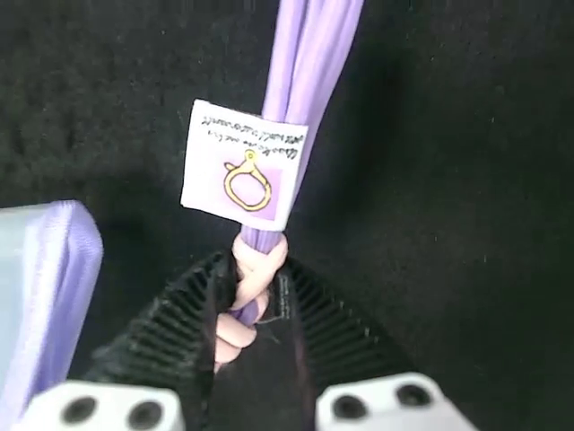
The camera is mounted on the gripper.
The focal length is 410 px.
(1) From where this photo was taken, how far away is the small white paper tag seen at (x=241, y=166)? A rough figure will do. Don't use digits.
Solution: eleven centimetres
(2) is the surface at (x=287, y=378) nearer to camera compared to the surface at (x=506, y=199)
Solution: no
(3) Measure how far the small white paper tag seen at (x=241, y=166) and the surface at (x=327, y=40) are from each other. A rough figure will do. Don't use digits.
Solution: four centimetres
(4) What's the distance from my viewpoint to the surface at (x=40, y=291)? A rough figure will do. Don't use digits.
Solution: thirteen centimetres
